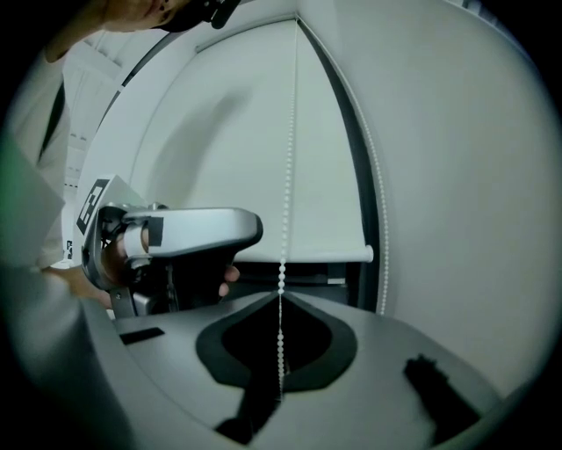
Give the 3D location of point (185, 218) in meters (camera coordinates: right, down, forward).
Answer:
(-0.066, -0.004, 0.078)

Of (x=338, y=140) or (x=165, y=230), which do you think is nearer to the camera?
(x=165, y=230)

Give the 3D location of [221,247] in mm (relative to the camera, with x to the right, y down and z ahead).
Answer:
(-40, 15, 83)

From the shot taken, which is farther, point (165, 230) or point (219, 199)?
point (219, 199)

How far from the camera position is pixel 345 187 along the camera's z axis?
19.8 centimetres

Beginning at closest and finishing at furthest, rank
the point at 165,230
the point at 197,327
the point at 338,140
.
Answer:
the point at 197,327, the point at 165,230, the point at 338,140

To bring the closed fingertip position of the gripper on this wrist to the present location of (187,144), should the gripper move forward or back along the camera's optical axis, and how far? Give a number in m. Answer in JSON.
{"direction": "forward", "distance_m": 0.158}

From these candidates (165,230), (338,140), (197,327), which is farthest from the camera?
(338,140)

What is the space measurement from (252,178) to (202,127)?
0.756 ft

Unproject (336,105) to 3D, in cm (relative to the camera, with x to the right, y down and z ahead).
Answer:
(11.6, -25.4, 21.6)

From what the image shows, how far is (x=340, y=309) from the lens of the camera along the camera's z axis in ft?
0.228

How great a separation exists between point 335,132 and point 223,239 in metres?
0.264

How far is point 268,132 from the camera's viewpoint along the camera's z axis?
0.778 feet

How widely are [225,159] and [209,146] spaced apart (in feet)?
0.221

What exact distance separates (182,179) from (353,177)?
1.138 feet

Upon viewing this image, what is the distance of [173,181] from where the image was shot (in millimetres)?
253

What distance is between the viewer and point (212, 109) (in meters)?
0.269

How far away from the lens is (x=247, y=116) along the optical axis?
248 millimetres

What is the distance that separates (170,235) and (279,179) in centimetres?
19.4

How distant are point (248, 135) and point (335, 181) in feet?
0.640

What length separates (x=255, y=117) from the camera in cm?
24.5

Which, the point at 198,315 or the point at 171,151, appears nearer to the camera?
the point at 198,315

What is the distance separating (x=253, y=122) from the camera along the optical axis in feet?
0.798

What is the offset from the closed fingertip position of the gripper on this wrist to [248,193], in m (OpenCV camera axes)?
(-0.053, -0.107, 0.118)

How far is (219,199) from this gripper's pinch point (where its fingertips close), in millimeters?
186

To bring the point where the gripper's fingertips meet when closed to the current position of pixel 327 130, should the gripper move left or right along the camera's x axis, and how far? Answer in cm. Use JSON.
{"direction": "right", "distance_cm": 9.2}

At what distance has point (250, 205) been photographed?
22.0 centimetres
